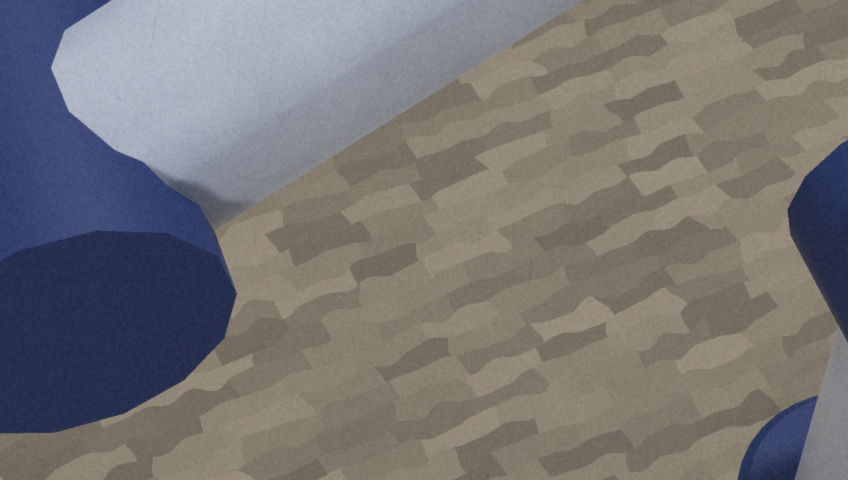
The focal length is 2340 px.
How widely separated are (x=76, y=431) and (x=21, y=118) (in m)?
0.446

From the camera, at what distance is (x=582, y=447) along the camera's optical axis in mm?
951

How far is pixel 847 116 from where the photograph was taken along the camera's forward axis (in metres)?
1.054

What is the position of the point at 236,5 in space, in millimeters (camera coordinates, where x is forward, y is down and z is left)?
(521, -52, 42)

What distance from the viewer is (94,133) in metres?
0.525

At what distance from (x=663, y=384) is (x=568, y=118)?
0.475ft

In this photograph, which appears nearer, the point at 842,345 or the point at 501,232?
the point at 842,345

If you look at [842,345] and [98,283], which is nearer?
[98,283]

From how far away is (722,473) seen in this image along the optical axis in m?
0.945

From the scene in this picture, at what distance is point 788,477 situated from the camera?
904mm

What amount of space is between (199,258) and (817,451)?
0.389 metres

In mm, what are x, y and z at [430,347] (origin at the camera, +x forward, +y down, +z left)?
(979, 45, -3)

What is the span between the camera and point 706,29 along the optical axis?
42.64 inches

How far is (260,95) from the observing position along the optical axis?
52.3 centimetres

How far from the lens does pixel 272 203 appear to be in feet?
3.351

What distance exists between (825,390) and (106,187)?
1.279 ft

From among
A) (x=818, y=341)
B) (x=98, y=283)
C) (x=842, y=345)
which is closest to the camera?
(x=98, y=283)

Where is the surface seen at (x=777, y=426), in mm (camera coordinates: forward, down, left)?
(918, 73, -139)

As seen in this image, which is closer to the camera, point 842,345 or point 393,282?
point 842,345

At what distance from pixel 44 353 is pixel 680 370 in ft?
1.576

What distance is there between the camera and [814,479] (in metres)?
0.866

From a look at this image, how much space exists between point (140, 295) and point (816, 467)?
39.7cm

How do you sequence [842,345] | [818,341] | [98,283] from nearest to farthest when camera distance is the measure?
[98,283] < [842,345] < [818,341]
